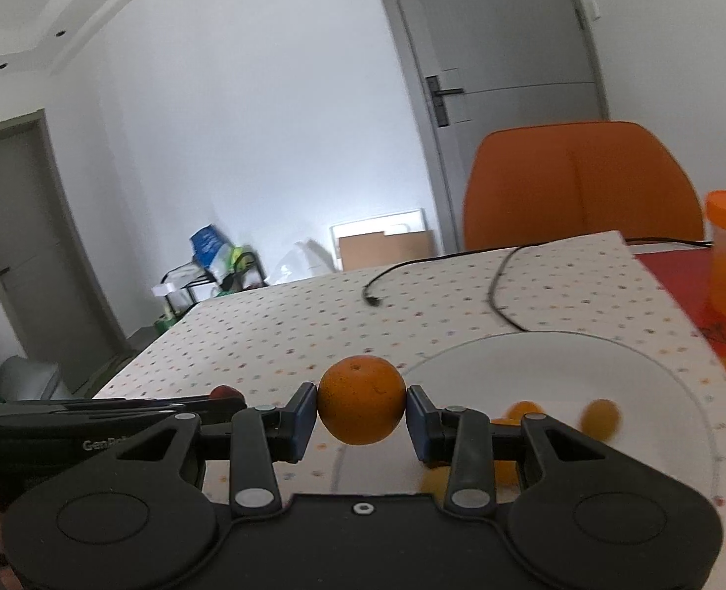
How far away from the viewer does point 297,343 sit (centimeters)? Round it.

40

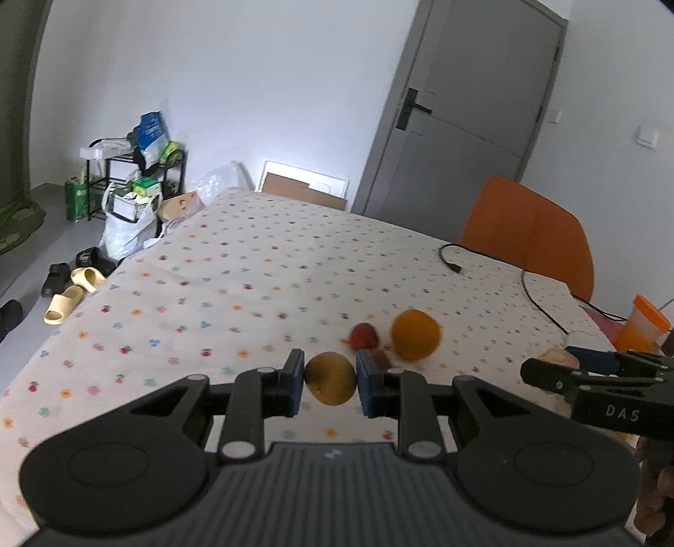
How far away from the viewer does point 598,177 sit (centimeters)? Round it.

96

